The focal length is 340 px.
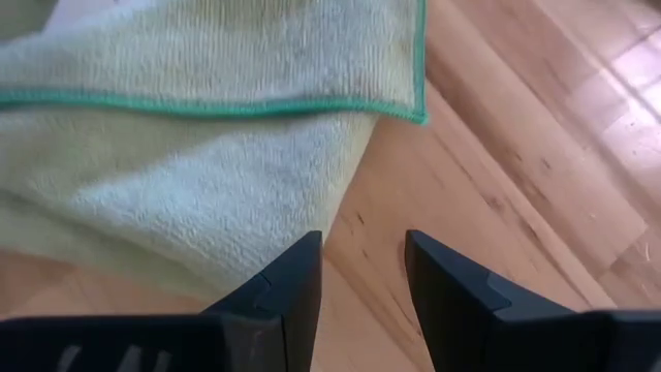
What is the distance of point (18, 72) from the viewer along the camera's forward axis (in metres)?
0.130

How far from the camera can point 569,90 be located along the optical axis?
0.181 meters

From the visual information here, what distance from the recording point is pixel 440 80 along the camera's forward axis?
173 millimetres

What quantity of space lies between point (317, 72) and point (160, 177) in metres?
0.082

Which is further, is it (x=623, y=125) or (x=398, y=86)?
(x=623, y=125)

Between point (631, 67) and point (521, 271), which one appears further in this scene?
point (631, 67)

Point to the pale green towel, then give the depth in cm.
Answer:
(196, 155), 14.6 cm

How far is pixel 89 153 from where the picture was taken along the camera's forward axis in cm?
13.6

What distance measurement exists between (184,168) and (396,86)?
0.100 m

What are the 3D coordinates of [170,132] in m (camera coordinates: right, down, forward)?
(-0.072, -0.024, 0.147)

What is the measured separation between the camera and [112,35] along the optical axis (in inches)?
5.51

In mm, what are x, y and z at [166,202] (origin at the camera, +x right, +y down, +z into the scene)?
(-69, 6, 137)

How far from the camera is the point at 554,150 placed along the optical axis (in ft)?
0.563

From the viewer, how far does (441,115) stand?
0.168m

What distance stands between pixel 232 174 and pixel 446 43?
0.130 m

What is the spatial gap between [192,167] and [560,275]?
17.6cm

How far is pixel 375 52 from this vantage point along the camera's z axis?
151mm

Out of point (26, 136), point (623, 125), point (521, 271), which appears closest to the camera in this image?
point (26, 136)
